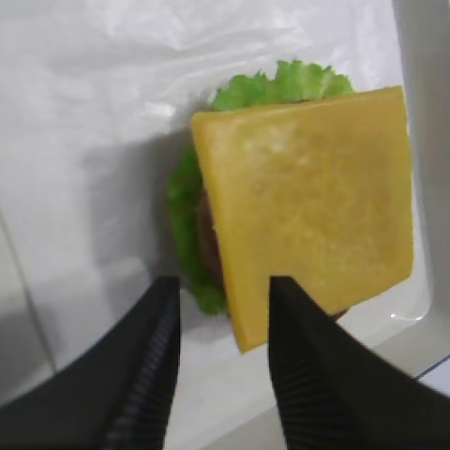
sideways + vertical offset from gripper axis to the yellow cheese at (307, 180)
Answer: 3.0 cm to the right / 1.8 cm up.
Along the gripper's forward direction, how far do the fingertips have left to the yellow cheese at (307, 180)?
Answer: ~5.5 cm.
